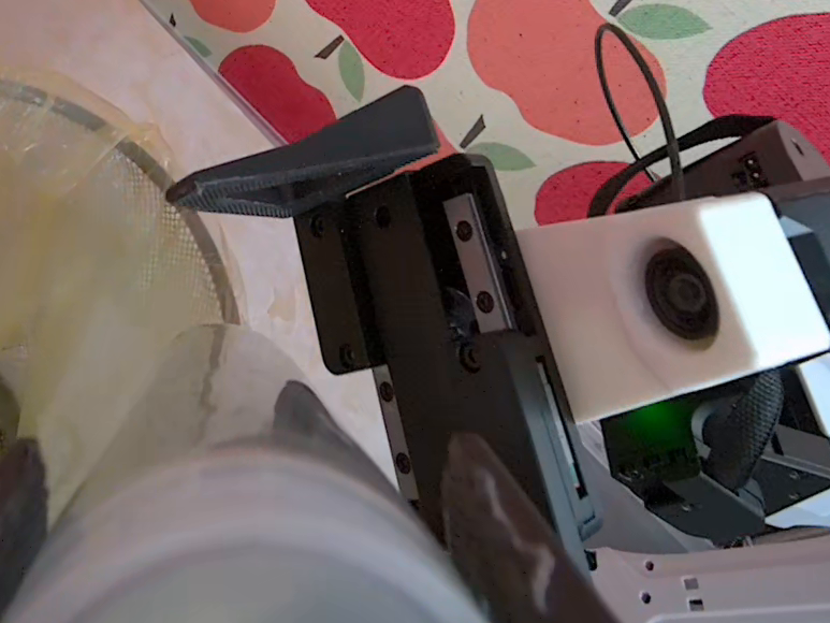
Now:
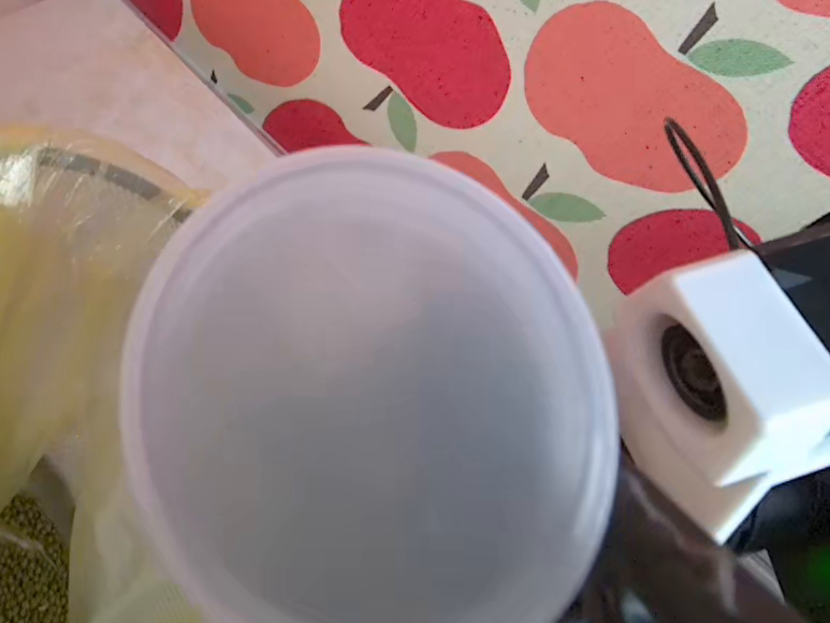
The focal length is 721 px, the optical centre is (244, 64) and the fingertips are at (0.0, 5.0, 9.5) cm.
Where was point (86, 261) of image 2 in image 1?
[33, 186]
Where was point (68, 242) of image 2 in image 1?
[15, 167]
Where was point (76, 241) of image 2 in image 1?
[23, 166]
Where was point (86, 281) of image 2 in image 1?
[32, 205]
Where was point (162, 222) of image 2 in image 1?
[105, 152]
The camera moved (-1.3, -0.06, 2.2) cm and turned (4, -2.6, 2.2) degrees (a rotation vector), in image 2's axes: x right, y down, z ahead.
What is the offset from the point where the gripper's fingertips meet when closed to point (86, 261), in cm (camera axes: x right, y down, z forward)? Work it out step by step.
Same point in image 1: (33, 186)
Lens distortion: small, but non-square pixels can throw off triangulation
Depth by eye ≈ 32.9 cm
Right of the camera ≈ -7.2 cm
Down from the camera ≈ 8.4 cm
Offset = (right, down, depth) - fingertips = (-7.2, 8.4, 32.9) - (0.0, 5.0, 9.5) = (-7.2, 3.4, 23.4) cm
If I closed now, would that point be between the fingertips? no
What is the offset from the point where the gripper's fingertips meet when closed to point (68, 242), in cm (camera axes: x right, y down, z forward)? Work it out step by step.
Same point in image 1: (15, 167)
Lens distortion: small, but non-square pixels can throw off triangulation
Depth by eye ≈ 32.6 cm
Right of the camera ≈ -8.0 cm
Down from the camera ≈ 7.5 cm
Offset = (right, down, depth) - fingertips = (-8.0, 7.5, 32.6) - (0.0, 5.0, 9.5) = (-8.0, 2.5, 23.1) cm
If I closed now, would that point be between the fingertips? no
